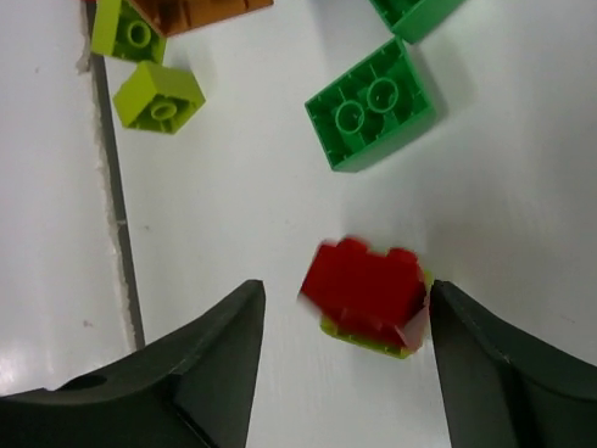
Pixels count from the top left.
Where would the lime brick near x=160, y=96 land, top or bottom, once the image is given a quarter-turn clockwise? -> top
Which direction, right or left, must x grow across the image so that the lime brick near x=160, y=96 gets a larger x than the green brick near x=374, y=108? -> left
